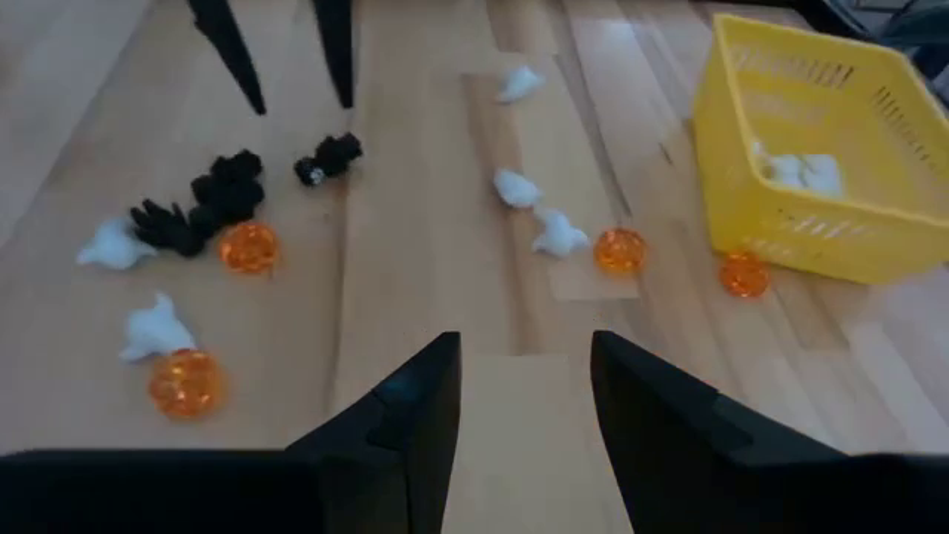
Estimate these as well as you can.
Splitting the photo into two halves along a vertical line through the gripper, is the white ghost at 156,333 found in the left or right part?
left

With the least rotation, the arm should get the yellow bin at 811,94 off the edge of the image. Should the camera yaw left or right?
left

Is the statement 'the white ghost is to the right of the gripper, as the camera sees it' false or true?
false

